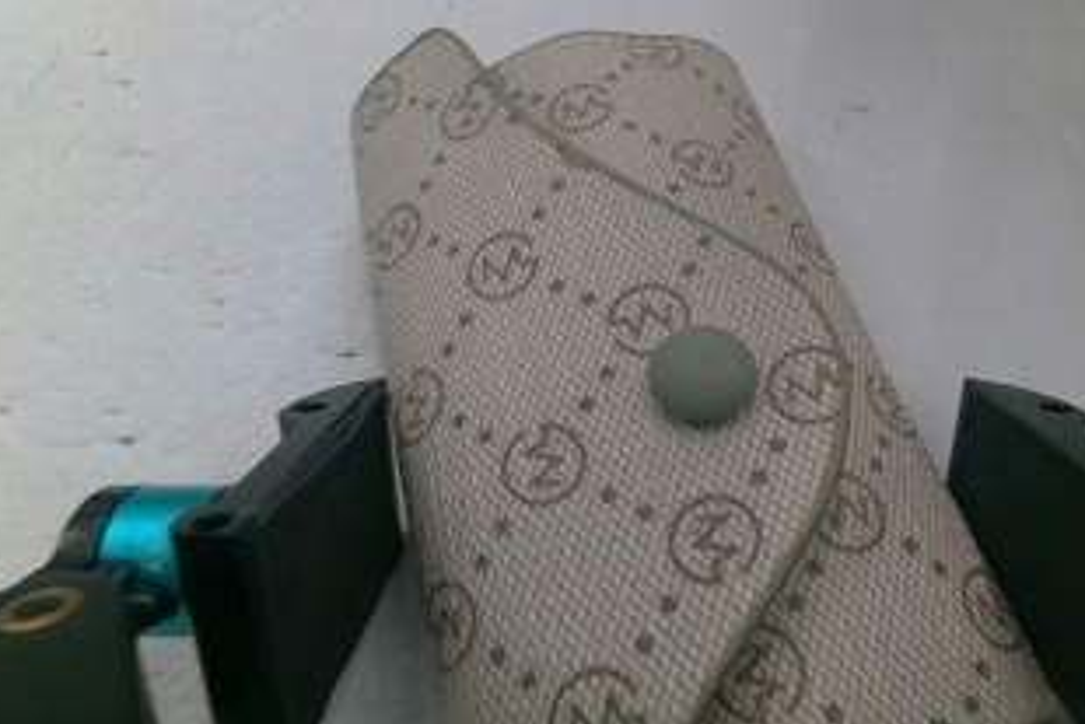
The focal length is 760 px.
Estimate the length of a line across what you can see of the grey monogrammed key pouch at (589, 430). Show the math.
Real size ≈ 5.2 cm
Edge pixels: (404, 463), (883, 378)
Size in pixels = √((883 − 404)² + (463 − 378)²) = 486 px
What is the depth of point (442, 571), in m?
0.076
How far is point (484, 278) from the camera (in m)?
0.084
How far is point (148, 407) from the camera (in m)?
0.110
